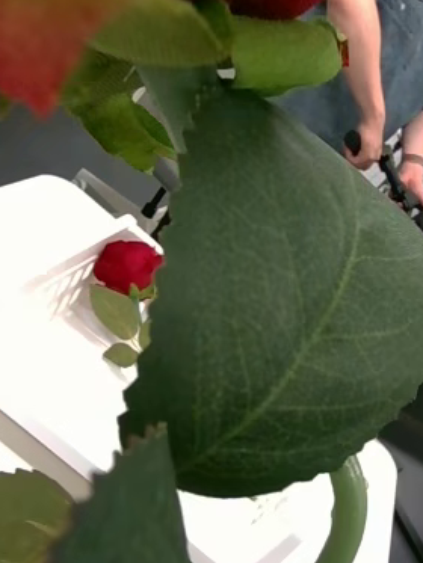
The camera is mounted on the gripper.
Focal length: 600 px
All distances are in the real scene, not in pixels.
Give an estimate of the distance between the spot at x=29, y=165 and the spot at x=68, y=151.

28.5 centimeters

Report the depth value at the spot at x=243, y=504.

65.9 centimeters

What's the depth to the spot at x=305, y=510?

53.5 centimeters

